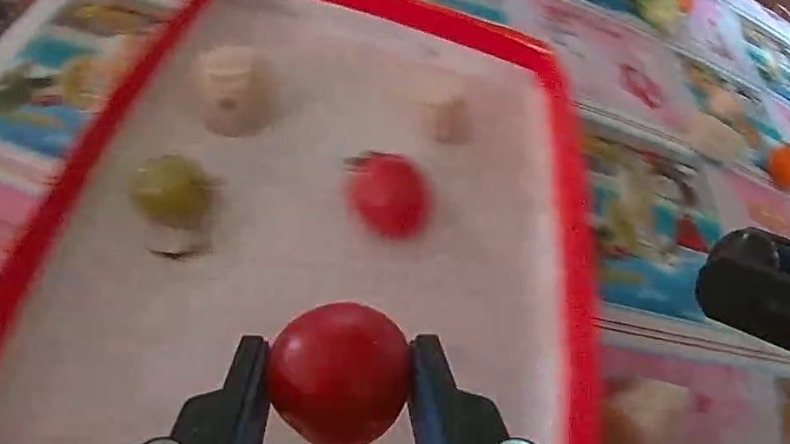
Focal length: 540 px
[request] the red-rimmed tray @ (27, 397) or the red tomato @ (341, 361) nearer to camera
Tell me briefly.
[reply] The red tomato is nearer the lens.
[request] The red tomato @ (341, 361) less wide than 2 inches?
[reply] yes
